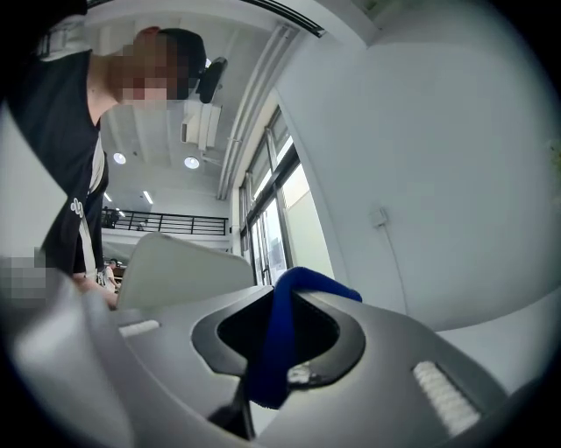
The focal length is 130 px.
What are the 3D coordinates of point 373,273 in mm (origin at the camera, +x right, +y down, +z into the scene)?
(450, 254, 565)

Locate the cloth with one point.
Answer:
(280, 325)

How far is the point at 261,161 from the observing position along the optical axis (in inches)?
132.39

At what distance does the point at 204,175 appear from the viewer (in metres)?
5.022

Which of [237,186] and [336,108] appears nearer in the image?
[336,108]

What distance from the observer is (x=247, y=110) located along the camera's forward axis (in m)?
2.580

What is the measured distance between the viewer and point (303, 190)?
5.333 feet

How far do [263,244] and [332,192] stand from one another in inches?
75.49

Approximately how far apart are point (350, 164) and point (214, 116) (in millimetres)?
3965

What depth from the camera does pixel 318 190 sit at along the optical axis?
929 millimetres

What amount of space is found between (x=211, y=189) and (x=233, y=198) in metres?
1.352

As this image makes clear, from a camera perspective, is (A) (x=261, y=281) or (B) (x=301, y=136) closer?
(B) (x=301, y=136)

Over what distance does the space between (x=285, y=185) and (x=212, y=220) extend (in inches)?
160.21

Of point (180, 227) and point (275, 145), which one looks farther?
point (180, 227)

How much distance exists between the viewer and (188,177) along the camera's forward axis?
462.3 cm

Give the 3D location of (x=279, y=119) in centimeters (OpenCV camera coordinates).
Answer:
(-9.1, -234.2, 258.4)

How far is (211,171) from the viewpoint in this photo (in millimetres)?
4721

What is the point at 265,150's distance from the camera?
317.9 cm

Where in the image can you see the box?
(180, 267)
